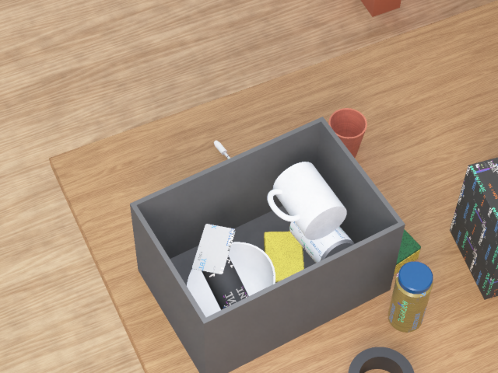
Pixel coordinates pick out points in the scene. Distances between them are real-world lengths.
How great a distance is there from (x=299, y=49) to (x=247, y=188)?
1.388 meters

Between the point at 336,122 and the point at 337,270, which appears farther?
the point at 336,122

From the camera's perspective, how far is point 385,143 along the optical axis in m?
2.317

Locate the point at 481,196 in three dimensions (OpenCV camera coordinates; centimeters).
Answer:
(39.7, 1.7, 200.8)

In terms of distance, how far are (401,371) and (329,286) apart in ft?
0.624

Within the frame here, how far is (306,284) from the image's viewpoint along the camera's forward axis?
192.1cm

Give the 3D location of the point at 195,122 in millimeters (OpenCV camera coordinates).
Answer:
(-106, -128, 2340)

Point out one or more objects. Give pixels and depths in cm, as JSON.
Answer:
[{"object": "cup", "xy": [348, 127], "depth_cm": 228.4}, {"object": "jar", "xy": [410, 296], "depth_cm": 196.9}]

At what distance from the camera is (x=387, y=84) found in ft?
7.883

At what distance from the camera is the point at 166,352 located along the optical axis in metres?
2.050

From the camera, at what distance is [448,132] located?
233.4cm

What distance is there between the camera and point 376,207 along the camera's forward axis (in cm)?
200.5

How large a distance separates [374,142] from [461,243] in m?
0.288

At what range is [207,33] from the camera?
11.348 ft

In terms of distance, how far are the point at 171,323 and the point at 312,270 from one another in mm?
314

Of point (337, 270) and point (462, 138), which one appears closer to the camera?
point (337, 270)

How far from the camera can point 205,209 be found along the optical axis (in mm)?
2087
